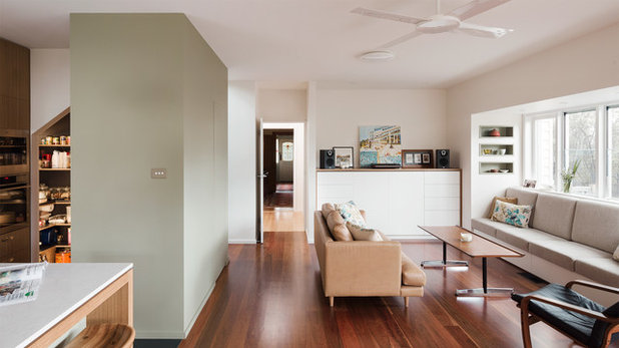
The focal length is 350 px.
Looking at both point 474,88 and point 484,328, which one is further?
point 474,88

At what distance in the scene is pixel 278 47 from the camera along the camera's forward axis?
3.70m

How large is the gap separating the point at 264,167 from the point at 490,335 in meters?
10.1

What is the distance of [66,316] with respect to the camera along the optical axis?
1255mm

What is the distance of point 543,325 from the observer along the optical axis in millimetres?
2910

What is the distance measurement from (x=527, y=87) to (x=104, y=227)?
467 cm

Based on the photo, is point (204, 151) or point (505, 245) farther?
point (505, 245)

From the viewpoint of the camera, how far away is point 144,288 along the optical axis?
2.78m

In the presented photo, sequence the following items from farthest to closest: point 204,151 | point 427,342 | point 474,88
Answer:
point 474,88
point 204,151
point 427,342

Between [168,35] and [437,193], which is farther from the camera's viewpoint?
[437,193]

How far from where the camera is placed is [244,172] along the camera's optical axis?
564 cm

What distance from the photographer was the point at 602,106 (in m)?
4.24

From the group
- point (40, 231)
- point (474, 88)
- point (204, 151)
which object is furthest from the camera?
point (474, 88)

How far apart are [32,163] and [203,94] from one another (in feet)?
6.74

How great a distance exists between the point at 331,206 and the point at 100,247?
8.30 ft

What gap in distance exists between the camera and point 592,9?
277cm

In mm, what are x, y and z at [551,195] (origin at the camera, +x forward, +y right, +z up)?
(4625, 3152, -274)

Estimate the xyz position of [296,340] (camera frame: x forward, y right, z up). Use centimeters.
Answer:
(272, -10, -127)

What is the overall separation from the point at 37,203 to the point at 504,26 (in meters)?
4.92

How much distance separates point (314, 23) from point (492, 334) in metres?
2.91

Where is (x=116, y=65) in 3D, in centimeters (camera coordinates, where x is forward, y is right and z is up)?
(272, -148, 83)

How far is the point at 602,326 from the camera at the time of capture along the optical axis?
2.04 metres

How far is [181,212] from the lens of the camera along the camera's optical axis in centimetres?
275
